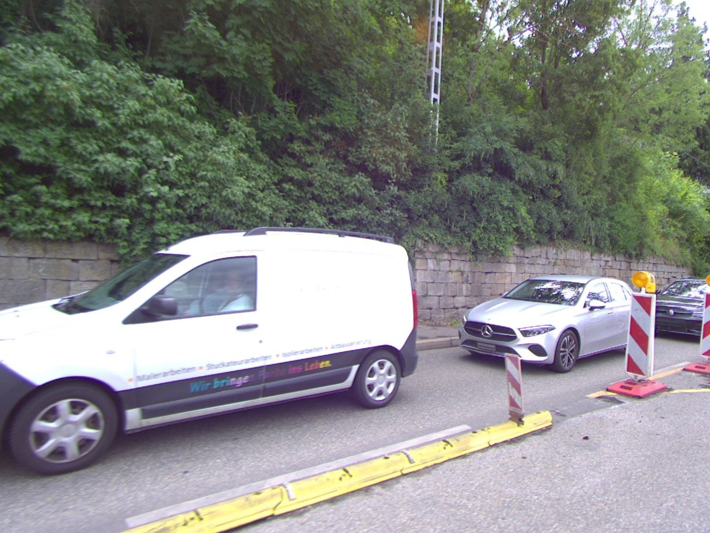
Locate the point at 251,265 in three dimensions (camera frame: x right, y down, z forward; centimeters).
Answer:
(-108, -1, 509)

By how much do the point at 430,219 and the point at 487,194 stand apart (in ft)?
5.93

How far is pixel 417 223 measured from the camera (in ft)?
36.0

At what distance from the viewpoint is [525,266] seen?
1346cm

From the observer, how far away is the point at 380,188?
12261mm

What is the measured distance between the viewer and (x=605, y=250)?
53.2 feet

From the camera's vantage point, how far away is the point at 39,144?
6.58 metres

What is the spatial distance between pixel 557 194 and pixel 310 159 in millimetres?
8412

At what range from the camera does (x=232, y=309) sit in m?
4.14

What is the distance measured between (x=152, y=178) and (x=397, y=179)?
527 centimetres

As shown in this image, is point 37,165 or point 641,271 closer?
point 37,165

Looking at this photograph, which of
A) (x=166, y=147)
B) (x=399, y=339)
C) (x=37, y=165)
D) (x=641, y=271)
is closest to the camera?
(x=399, y=339)

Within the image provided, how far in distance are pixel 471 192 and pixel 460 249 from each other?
1.37m

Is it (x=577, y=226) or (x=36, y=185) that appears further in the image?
(x=577, y=226)

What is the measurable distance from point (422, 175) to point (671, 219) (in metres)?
16.4

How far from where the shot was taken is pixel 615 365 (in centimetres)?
738

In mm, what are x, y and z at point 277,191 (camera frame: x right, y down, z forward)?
(-1449, -1357, 9086)

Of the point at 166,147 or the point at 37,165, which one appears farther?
the point at 166,147

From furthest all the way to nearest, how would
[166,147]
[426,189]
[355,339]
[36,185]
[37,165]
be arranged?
[426,189]
[166,147]
[37,165]
[36,185]
[355,339]

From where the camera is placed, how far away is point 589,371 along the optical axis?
7.06 meters

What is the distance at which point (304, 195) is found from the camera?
31.9ft

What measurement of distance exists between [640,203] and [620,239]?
289 cm

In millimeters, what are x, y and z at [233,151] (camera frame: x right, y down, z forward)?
(-2080, -1907, 8385)
